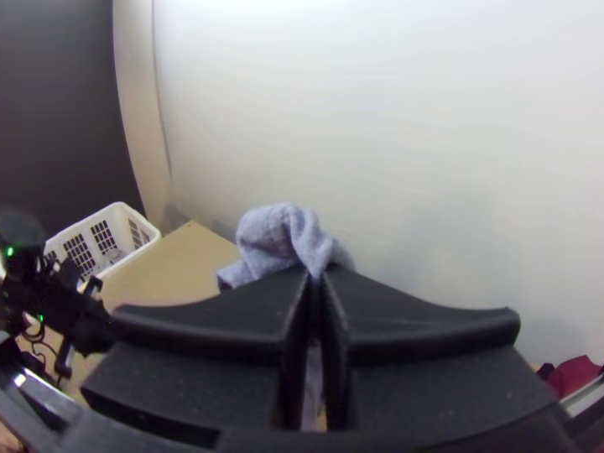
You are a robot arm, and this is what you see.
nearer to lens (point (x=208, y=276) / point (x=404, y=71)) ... Point (x=404, y=71).
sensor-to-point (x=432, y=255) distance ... 24.1 inches.
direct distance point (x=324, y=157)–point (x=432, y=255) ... 13.5 inches.
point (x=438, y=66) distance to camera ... 16.2 inches.
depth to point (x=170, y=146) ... 43.1 inches.
